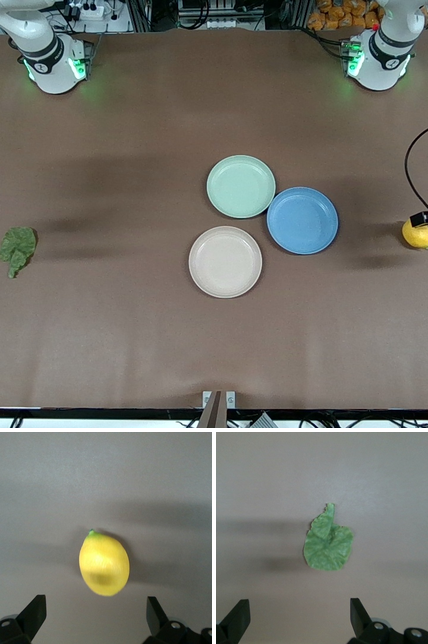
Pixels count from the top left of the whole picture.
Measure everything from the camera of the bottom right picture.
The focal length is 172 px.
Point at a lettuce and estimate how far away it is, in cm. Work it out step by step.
Position in the image: (328, 544)
Edge pixels: (307, 532), (352, 541)
Apparent span = √((352 - 307)² + (541 - 532)²) = 46 px
Real span ≈ 10.4 cm
Distance = focal length · real span / apparent span = 172 · 10.4 / 46 = 38.9 cm
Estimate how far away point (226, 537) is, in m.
0.40
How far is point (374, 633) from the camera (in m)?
0.10
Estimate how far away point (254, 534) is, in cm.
39.3
